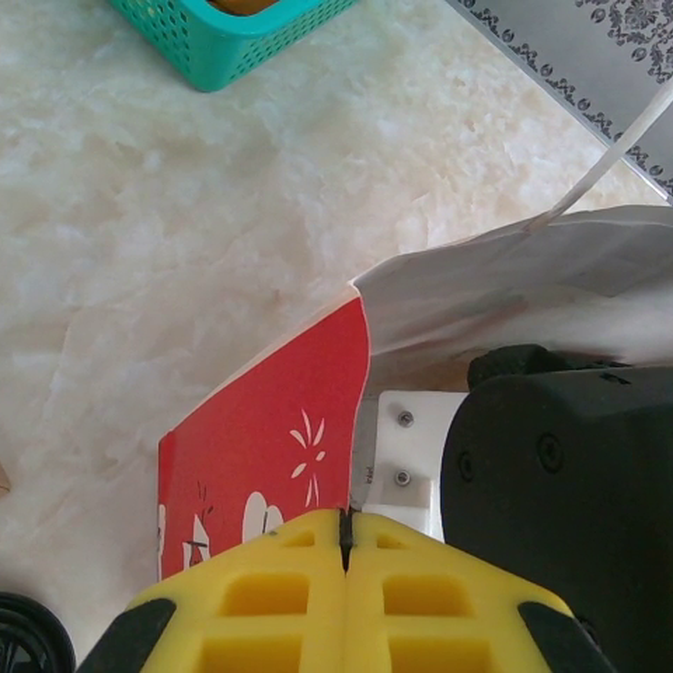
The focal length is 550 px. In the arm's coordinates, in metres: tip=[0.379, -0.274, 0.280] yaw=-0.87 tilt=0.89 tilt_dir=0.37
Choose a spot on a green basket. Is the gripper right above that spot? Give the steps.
Green basket: at (213, 45)
Going straight down, the gripper lands at: (180, 548)
Error right in the picture ≈ -0.022 m (as if seen from straight overhead; perspective puts the point's pixel right of the landing spot)
Error up in the picture ≈ 0.301 m
Picture right, in the arm's axes = (cos(yaw), sin(yaw)) = (cos(-0.87), sin(-0.87)) = (0.645, -0.764)
Picture up, in the arm's axes = (-sin(yaw), cos(yaw)) = (0.764, 0.645)
Move = error right × picture right + error up × picture up = -0.022 × (0.645, -0.764) + 0.301 × (0.764, 0.645) = (0.216, 0.211) m
New position = tip + move = (0.379, -0.274) + (0.216, 0.211) = (0.595, -0.063) m
Length of the move = √(0.216² + 0.211²) = 0.302 m
Lined up (within 0.02 m)? 0.302 ≥ 0.02, so no
